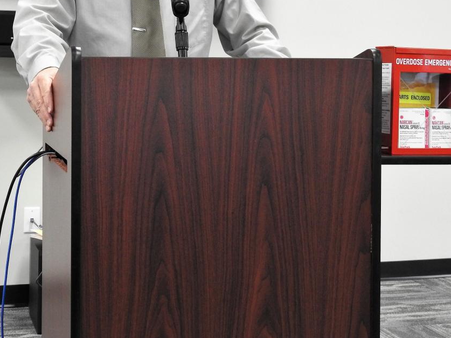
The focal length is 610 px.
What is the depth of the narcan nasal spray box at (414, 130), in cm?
152.1
